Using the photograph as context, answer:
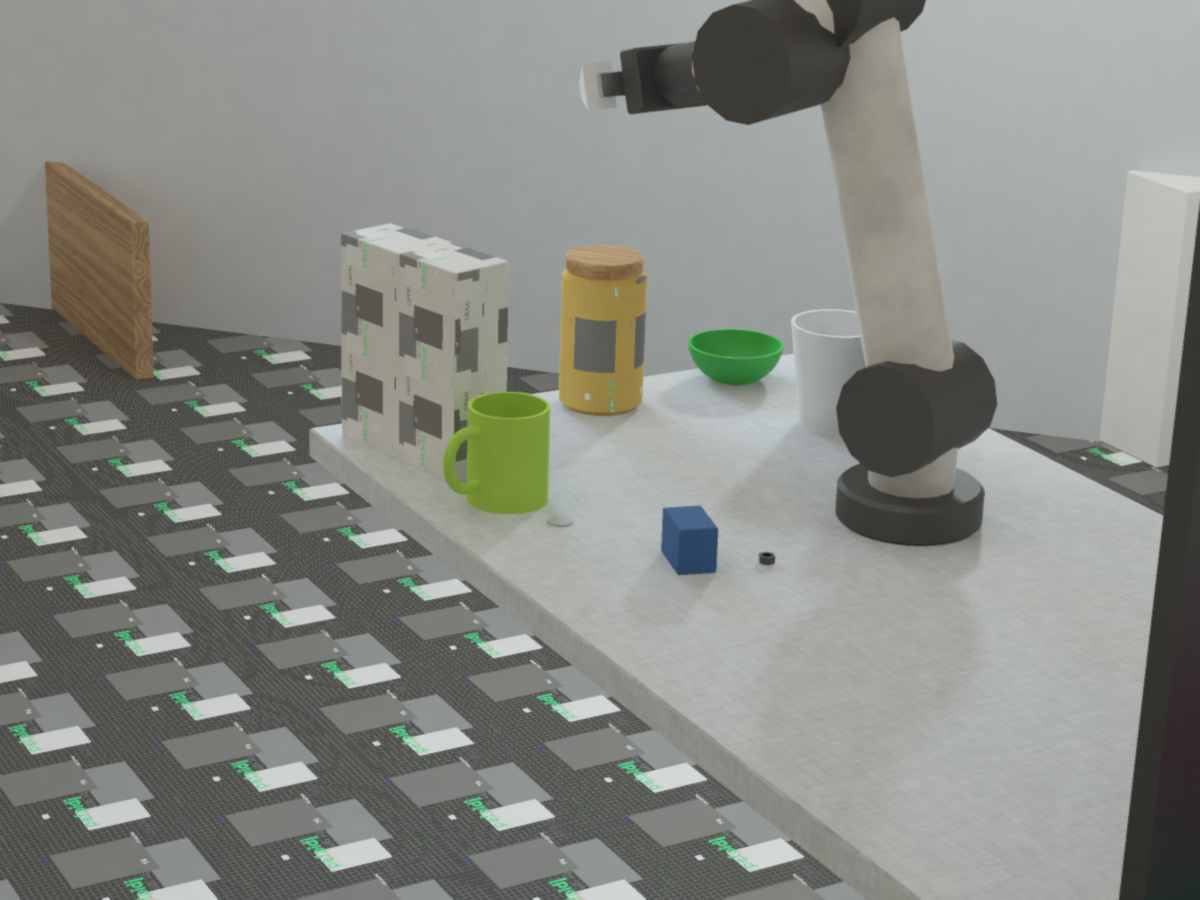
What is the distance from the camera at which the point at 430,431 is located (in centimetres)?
225.5

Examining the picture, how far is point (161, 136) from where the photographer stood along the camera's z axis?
17.908ft

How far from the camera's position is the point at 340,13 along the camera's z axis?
5.244m

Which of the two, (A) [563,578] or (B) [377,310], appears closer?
(A) [563,578]

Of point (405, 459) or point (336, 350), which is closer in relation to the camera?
point (405, 459)

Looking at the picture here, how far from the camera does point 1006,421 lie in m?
5.110

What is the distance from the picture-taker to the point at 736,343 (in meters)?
2.577

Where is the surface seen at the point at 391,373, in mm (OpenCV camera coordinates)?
(-188, -69, 2279)

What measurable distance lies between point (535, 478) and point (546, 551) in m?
0.096

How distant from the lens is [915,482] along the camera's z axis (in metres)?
2.149

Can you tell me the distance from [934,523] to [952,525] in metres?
0.018

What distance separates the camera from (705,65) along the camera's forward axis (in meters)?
2.058

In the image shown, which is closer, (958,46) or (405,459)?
(405,459)

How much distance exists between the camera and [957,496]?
7.087 ft

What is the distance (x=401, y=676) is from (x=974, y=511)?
75.99 inches

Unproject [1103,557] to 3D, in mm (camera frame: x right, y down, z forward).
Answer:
(424, 91, 2134)

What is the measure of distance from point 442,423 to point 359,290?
0.151 metres
